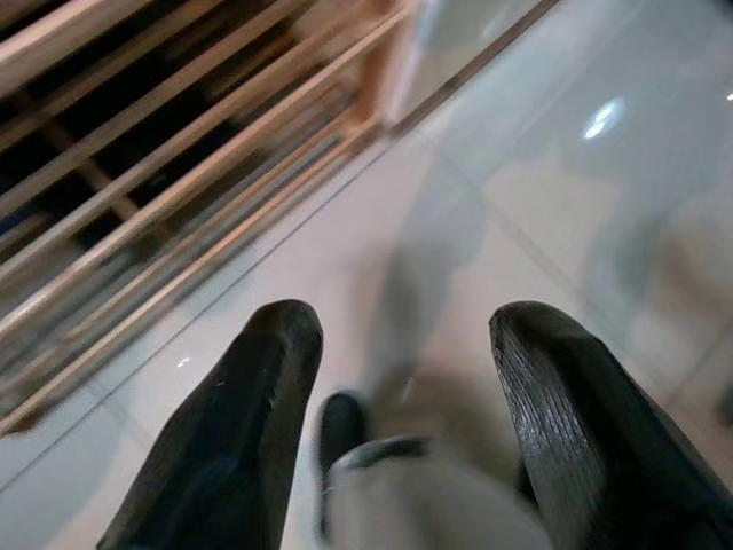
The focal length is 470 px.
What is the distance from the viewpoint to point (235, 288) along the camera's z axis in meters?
0.62

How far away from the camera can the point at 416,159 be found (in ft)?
2.26

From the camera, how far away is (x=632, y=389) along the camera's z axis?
6.6cm

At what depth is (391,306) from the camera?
661 mm

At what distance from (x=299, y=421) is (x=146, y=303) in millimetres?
537

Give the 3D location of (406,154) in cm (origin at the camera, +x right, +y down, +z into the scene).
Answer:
(5.2, -17.6, 68.8)

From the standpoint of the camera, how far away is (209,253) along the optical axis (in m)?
0.58

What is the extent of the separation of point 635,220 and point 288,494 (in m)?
0.86

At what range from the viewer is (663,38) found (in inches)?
33.62

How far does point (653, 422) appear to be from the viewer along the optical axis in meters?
0.06

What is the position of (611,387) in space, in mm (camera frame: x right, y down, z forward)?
(34, 16, 65)

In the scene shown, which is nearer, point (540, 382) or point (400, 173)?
point (540, 382)

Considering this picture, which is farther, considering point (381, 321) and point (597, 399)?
point (381, 321)

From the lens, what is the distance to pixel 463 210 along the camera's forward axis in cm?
69.1

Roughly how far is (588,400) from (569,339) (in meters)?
0.01

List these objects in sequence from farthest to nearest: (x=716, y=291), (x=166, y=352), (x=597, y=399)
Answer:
1. (x=716, y=291)
2. (x=166, y=352)
3. (x=597, y=399)

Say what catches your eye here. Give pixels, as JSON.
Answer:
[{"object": "glossy floor tiles", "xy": [550, 206]}]

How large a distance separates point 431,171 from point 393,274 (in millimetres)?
165
